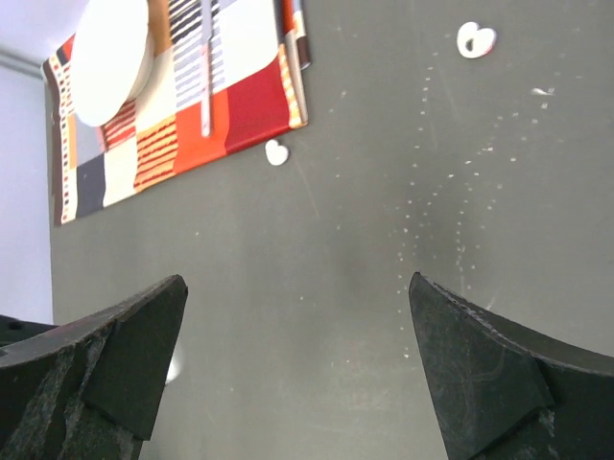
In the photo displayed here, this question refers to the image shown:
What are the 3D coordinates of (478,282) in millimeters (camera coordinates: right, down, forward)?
(127, 37, 278)

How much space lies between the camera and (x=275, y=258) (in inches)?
15.21

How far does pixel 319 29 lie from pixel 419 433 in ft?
1.237

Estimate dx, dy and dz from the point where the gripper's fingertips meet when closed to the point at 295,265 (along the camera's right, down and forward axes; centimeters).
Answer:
(-0.8, 1.2, 22.4)

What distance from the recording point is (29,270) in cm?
68.2

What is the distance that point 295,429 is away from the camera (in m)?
0.363

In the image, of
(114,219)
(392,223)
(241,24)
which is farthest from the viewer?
(114,219)

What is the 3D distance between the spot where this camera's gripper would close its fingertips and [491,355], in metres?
0.078

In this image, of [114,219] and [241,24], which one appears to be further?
[114,219]

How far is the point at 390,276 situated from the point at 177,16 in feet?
1.450

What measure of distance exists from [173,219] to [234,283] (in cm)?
13.5

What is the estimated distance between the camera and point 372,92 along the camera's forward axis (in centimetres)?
33.4

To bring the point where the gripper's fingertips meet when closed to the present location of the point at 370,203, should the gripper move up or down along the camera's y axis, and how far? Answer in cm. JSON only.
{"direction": "up", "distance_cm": 4.6}

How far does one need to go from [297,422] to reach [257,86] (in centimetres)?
34.8

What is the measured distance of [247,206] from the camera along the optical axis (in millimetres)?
413

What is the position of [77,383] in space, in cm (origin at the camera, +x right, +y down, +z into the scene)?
(-4.8, 3.2, 7.8)

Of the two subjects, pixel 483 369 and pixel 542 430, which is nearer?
pixel 542 430

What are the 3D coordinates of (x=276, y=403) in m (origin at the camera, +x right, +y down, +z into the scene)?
(-0.030, 0.172, 0.377)

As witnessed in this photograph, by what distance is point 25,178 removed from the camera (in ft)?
2.330

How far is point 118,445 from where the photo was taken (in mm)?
96

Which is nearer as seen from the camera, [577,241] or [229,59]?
[577,241]

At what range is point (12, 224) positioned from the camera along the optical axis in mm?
678

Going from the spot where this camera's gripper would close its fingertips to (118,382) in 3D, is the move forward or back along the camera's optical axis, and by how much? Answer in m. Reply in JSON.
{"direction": "back", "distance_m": 0.054}

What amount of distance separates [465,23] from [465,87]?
51 mm

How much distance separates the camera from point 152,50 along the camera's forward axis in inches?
19.88

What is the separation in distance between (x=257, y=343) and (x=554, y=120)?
0.326 meters

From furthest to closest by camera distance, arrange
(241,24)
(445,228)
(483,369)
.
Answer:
(241,24), (445,228), (483,369)
